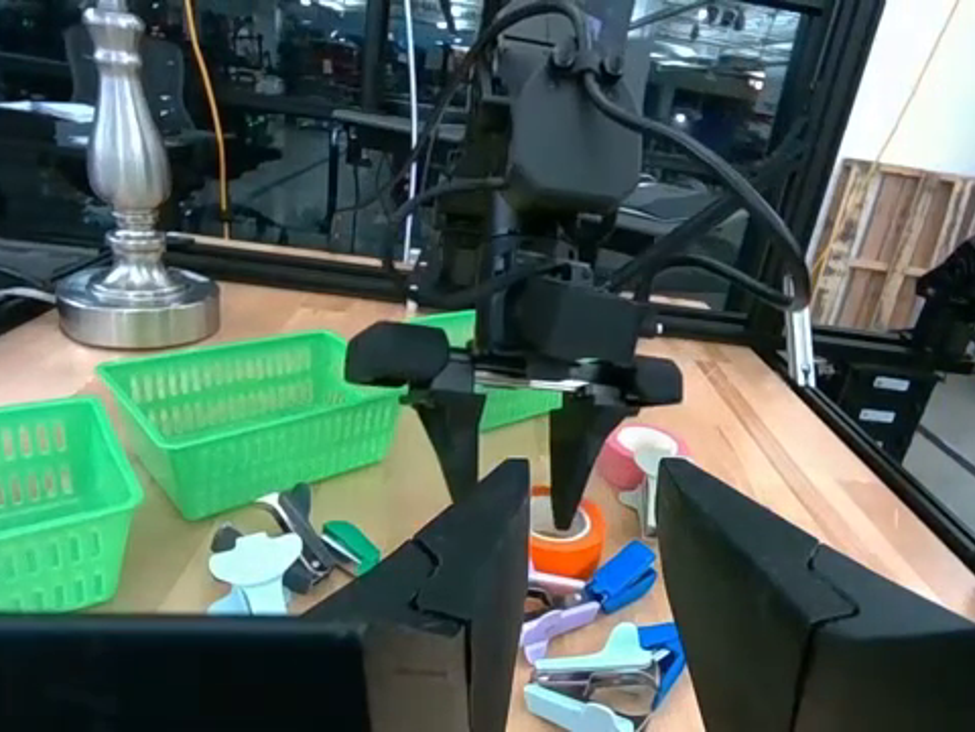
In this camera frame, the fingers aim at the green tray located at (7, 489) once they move down.
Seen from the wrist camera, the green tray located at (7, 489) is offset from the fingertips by 28.1 cm left.
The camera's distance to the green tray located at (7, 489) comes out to 33.6 cm.
